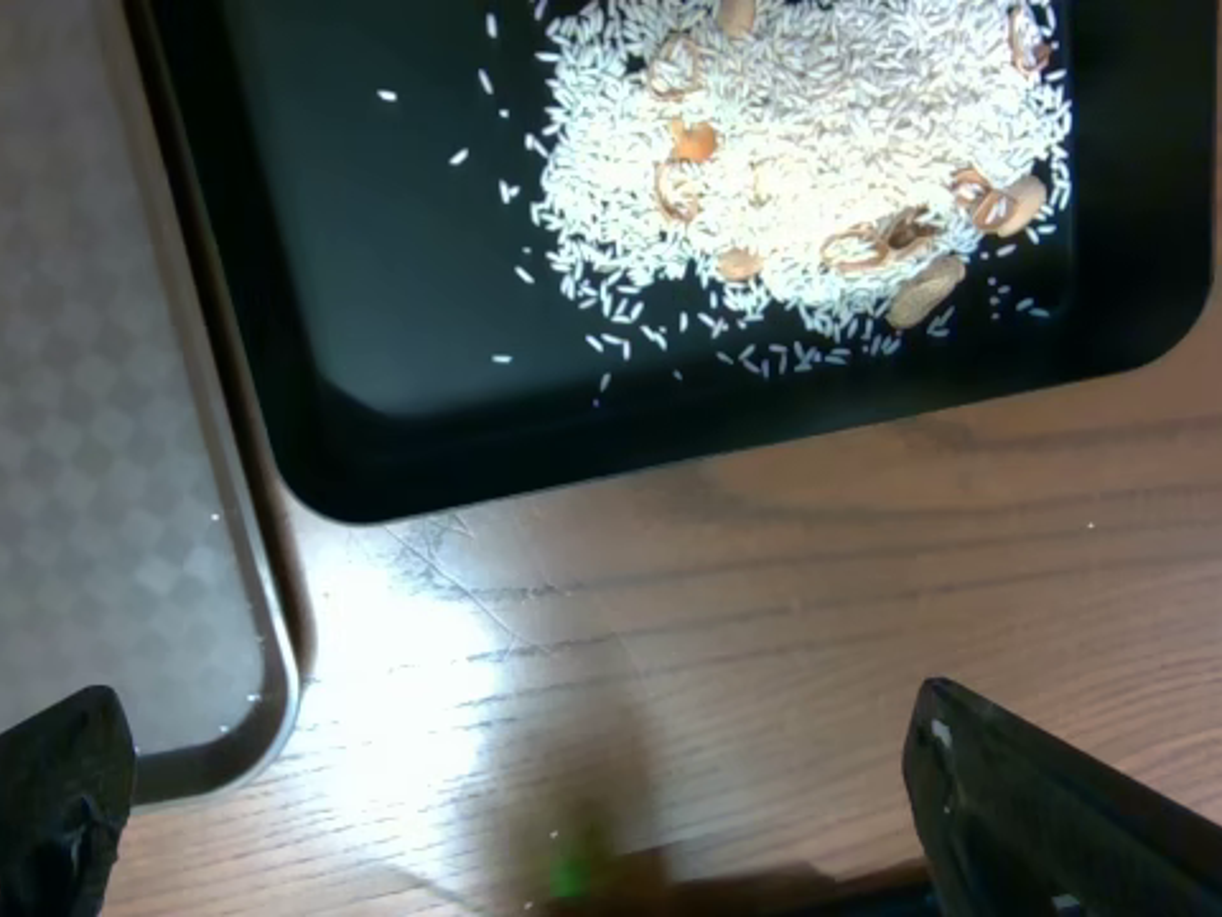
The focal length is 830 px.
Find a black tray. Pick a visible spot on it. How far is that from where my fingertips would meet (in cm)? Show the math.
Where the fingertips would meet: pixel (500, 758), depth ≈ 9.5 cm
Black tray: pixel (355, 383), depth ≈ 26.8 cm
Ahead = object depth − fingertip depth = 26.8 − 9.5 = 17.3 cm
Right of the fingertips ≈ -4.7 cm
Down from the fingertips ≈ -5.8 cm
Total distance = √(ahead² + right² + down²) = √(17.3² + (-4.7)² + (-5.8)²) = 18.8 cm
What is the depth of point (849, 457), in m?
0.28
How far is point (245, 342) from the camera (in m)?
0.24
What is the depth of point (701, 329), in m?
0.27
